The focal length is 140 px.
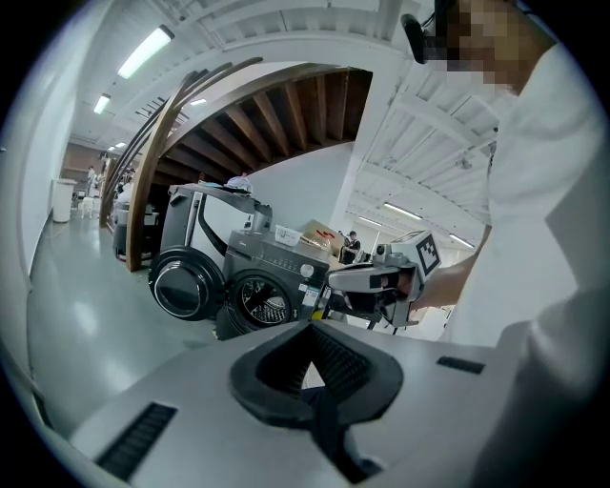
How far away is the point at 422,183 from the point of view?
2.26 m

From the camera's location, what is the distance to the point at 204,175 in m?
1.61

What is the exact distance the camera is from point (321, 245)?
1.53 metres

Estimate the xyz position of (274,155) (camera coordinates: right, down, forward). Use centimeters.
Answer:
(-50.0, -140.3, 201.1)

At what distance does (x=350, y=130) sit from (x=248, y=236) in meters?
2.17

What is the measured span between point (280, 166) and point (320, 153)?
0.65 metres

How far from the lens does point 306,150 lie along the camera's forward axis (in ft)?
6.39

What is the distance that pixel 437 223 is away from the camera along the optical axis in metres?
3.48

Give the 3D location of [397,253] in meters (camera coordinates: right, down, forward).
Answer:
(0.147, 0.012, 0.208)

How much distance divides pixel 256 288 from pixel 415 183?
10.875 feet

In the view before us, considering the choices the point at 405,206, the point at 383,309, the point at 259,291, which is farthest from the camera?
the point at 405,206

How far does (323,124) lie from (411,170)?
1.77m

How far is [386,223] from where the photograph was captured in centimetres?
506.1

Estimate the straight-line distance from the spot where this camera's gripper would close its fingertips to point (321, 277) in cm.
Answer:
62.0

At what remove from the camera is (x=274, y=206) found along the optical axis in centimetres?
215.0

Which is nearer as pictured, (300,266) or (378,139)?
(300,266)

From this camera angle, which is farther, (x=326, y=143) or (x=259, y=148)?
(x=326, y=143)

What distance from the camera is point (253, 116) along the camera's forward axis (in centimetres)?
115.1

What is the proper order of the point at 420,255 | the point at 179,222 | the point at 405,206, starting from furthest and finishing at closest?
1. the point at 405,206
2. the point at 179,222
3. the point at 420,255

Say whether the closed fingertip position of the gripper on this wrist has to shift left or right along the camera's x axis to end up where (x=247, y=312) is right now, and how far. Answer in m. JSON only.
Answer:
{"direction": "left", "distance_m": 0.405}

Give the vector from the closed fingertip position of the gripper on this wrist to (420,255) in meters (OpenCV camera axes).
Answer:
(0.160, -0.038, 0.068)

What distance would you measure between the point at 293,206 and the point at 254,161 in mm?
939

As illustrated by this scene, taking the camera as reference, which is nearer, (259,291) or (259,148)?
(259,291)

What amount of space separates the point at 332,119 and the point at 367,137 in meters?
0.50

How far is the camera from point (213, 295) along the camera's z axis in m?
0.74

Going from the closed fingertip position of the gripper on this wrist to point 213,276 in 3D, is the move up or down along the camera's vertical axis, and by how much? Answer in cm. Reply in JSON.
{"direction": "down", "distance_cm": 12.4}

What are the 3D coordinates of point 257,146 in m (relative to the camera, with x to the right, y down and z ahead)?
(-0.611, -1.260, 1.565)
